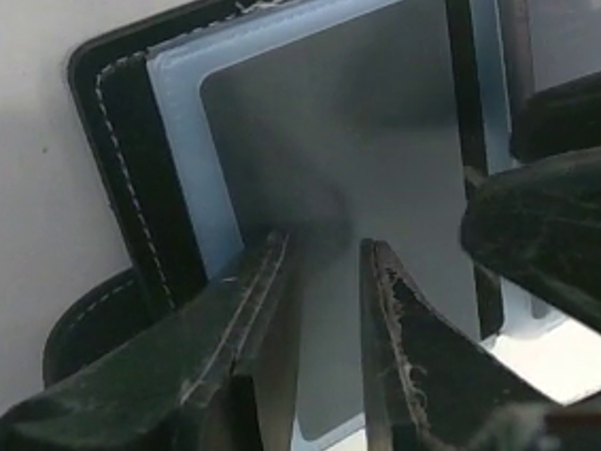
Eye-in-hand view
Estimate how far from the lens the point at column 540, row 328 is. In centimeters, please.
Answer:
20.1cm.
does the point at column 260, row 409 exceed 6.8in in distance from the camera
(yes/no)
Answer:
No.
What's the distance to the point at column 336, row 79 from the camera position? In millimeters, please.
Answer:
144mm.
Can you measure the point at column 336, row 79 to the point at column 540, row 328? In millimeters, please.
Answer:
92mm.
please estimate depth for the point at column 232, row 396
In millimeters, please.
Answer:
90mm.
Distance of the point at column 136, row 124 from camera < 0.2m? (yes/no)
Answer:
Yes.
